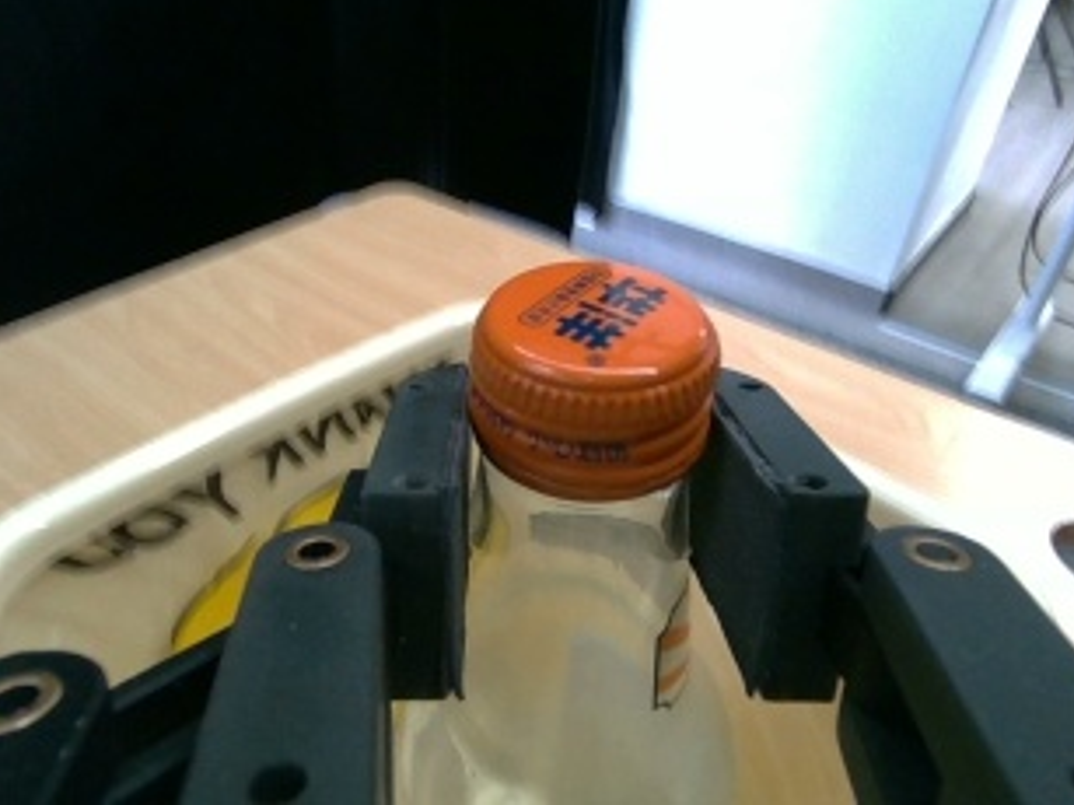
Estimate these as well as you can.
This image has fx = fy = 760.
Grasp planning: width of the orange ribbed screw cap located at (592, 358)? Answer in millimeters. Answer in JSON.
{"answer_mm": 26}
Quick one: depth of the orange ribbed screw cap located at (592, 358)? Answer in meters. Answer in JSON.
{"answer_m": 0.079}
